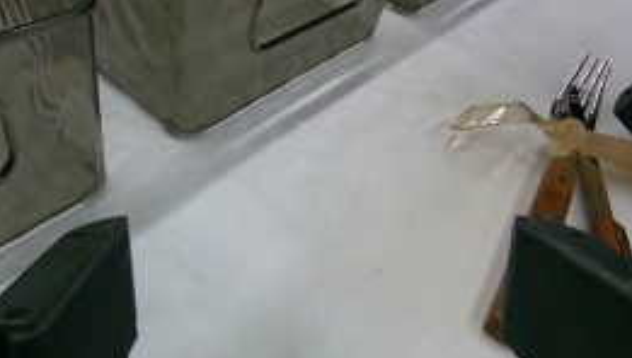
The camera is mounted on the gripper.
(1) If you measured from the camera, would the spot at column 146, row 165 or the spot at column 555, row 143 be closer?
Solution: I'd say the spot at column 146, row 165.
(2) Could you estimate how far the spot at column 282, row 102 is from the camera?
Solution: 253 millimeters from the camera.
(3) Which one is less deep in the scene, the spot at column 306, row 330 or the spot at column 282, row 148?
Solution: The spot at column 306, row 330, it seems.
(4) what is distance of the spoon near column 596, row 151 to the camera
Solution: About 258 millimeters from the camera.
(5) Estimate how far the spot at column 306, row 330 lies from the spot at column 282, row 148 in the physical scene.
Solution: Approximately 87 millimeters.
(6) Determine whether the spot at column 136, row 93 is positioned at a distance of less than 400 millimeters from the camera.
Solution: yes
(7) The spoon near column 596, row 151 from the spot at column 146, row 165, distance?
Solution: About 206 millimeters apart.
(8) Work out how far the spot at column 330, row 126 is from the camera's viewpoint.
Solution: Roughly 249 millimeters.
